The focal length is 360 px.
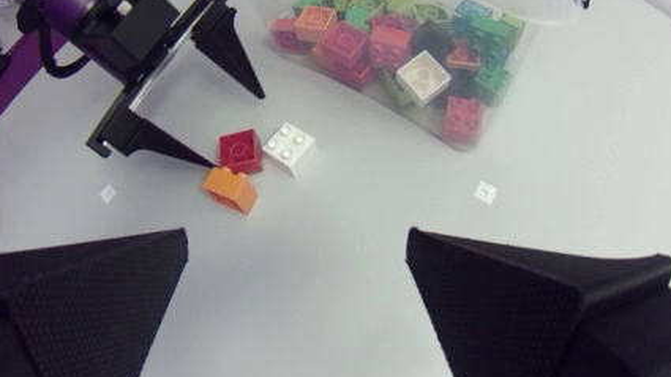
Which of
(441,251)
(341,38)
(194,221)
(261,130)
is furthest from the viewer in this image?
(261,130)

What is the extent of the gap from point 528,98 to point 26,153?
607 millimetres

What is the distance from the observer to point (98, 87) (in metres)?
0.382

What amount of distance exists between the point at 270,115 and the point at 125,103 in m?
0.139

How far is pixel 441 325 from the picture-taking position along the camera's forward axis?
8.9 cm

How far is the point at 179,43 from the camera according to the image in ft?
0.781

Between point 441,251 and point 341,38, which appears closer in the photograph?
point 441,251

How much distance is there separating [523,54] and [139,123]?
250mm

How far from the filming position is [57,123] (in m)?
0.367

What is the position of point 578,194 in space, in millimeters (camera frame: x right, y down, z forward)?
(206, 12, 254)

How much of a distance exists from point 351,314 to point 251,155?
14.9 cm

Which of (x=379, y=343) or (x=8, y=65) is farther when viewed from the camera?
(x=8, y=65)

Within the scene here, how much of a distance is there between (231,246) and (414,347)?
0.158 meters

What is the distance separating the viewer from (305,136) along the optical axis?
286 millimetres

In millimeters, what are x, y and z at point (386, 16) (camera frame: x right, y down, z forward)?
(33, -104, 201)

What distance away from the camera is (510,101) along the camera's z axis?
30.1cm

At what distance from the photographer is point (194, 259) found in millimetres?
272

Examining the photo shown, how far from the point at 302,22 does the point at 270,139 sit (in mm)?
101

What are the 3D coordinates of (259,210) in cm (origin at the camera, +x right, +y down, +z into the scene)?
(-6.0, 1.8, 28.5)

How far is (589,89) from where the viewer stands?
29.4 cm

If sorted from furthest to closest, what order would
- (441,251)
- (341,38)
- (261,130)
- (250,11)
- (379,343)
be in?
(250,11)
(261,130)
(341,38)
(379,343)
(441,251)

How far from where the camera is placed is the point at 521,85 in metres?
0.305

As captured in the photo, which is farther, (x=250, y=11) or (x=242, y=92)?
(x=250, y=11)
